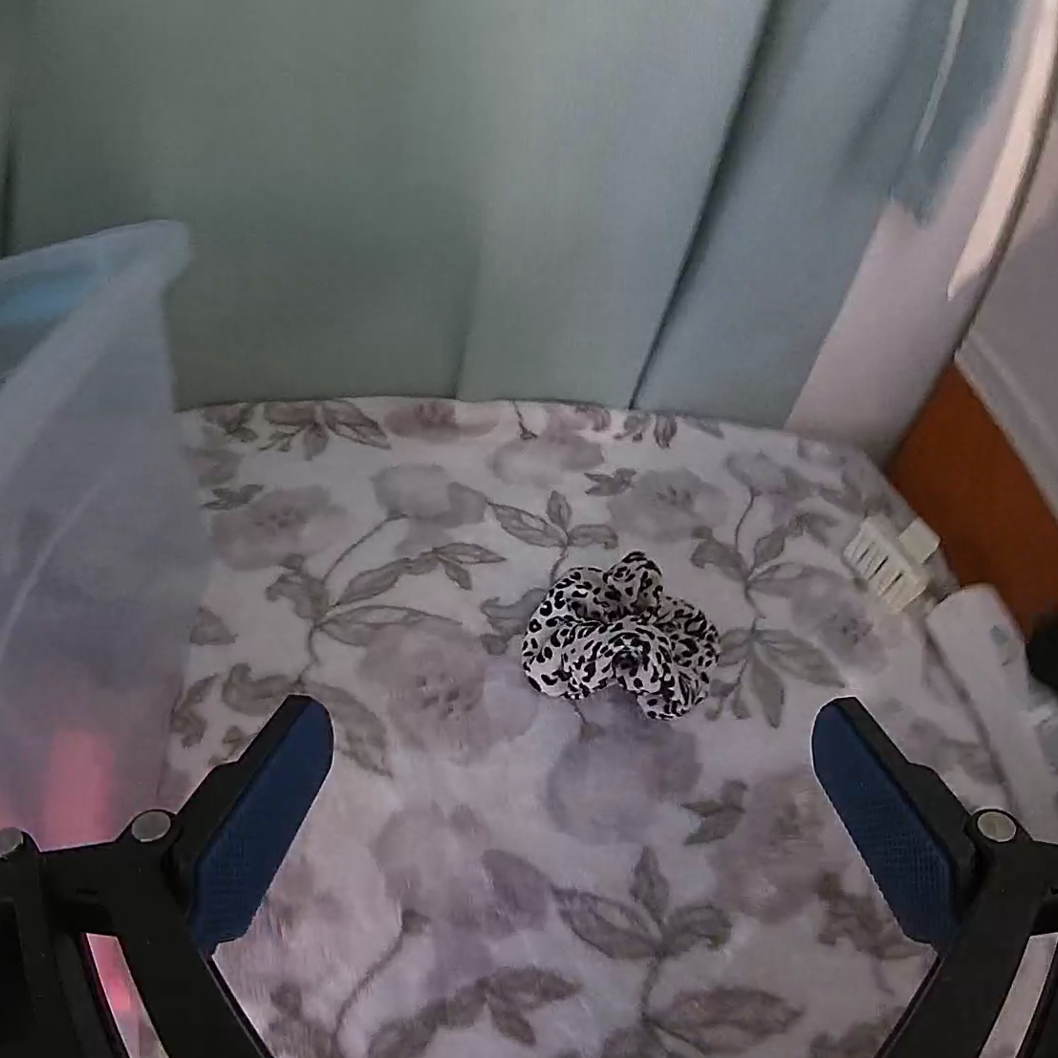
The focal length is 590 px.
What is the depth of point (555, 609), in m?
0.245
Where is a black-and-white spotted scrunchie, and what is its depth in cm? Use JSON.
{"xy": [618, 650], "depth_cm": 21.1}
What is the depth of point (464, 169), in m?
0.238
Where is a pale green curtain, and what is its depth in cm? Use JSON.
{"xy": [400, 146], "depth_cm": 22.1}
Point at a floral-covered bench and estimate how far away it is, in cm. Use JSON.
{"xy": [476, 881], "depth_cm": 18.0}
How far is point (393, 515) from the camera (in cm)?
29.4
